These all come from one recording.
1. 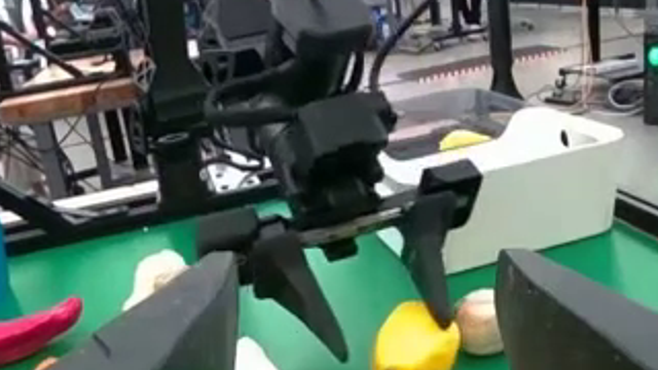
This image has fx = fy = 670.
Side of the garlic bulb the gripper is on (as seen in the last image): left
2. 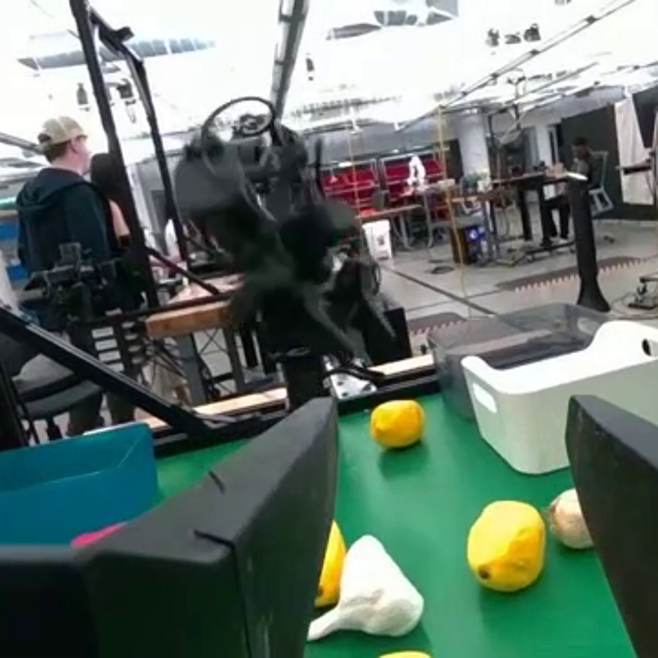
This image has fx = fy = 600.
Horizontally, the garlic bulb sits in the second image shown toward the right.
